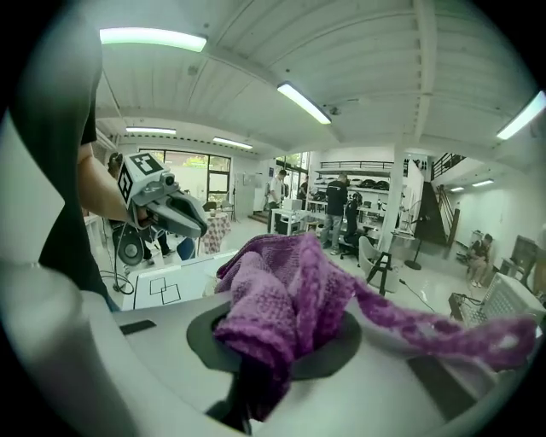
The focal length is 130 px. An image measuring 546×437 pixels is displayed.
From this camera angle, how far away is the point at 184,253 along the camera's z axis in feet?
3.228

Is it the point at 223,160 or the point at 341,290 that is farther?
the point at 223,160

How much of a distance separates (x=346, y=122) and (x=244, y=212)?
5.297m

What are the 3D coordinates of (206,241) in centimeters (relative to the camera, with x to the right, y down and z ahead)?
(-121.8, 37.9, 211.8)

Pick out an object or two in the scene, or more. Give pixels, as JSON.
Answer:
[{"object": "cloth", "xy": [286, 299]}]

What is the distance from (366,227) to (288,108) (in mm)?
3180

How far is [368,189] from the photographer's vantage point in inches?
102.04

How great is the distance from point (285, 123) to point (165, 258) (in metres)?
4.171

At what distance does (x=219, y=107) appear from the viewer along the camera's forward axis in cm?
226.7

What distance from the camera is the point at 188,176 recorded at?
4471 millimetres

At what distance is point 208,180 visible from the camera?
5.050 meters

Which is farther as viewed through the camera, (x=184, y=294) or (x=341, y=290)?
(x=184, y=294)

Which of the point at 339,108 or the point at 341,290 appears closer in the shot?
the point at 341,290

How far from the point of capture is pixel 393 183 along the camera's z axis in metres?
2.256

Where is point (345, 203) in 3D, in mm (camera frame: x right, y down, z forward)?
(1551, -376, 2636)

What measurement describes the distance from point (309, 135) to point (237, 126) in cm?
216.9

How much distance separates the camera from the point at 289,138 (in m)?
3.939

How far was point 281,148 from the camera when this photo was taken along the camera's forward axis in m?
4.477
